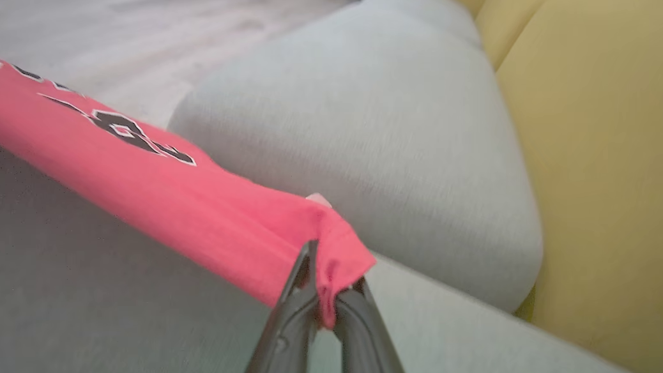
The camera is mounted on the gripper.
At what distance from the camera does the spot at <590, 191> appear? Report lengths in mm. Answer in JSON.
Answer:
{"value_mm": 457}
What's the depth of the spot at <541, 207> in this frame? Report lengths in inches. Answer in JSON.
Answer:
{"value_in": 21.4}
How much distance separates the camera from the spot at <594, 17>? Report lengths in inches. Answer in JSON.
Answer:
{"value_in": 27.9}
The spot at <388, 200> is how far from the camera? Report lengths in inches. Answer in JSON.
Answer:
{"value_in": 15.3}
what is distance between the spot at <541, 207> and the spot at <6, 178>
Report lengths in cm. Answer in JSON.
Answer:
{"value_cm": 67.4}
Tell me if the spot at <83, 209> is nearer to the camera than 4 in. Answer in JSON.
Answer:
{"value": false}
